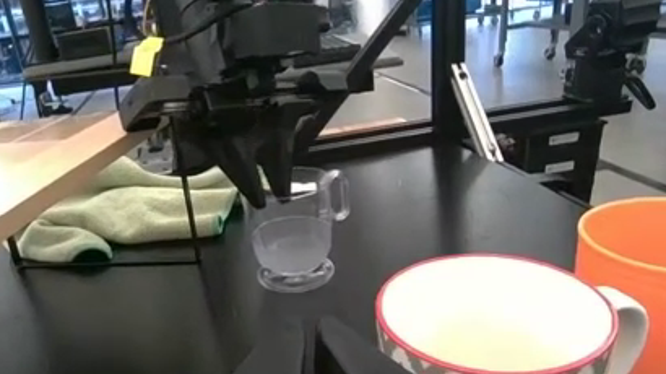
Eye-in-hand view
Nudge the handle at pixel <634, 321> a little leftward in the picture: are the cup at pixel <522, 339> and the handle at pixel <634, 321> then further apart or closer together?
Answer:
closer together
To put a marker next to the handle at pixel <634, 321> on the side nearest the cup at pixel <522, 339>, should it go on the right or left of the handle at pixel <634, 321> in the photo?
Answer:
left
